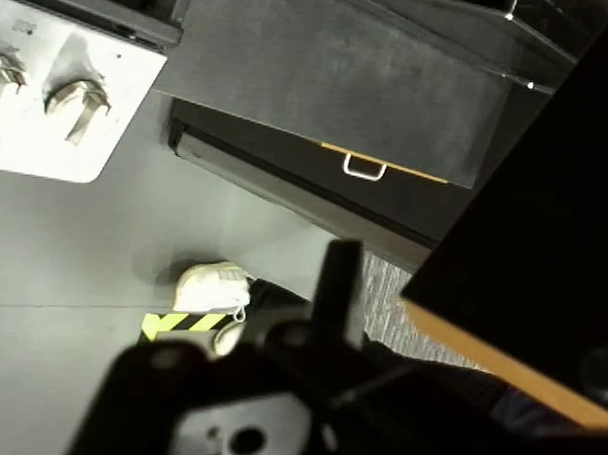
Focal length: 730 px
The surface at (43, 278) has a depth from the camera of 73.0 inches.
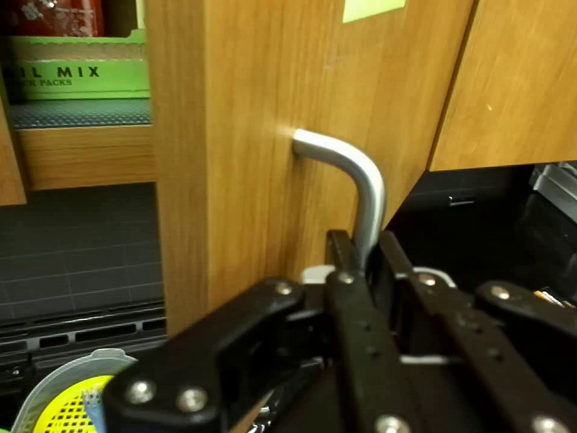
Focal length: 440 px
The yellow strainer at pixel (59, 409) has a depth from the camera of 24.1 inches.
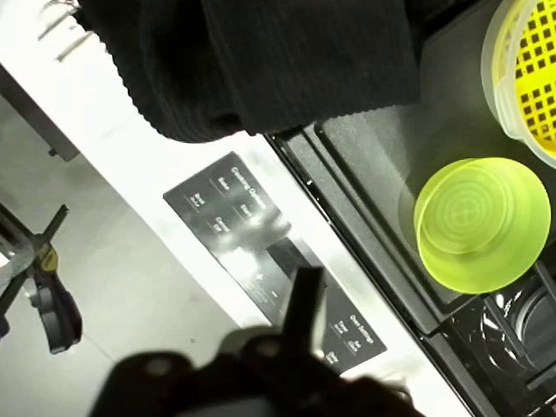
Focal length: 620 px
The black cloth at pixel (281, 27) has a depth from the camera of 15.0 inches.
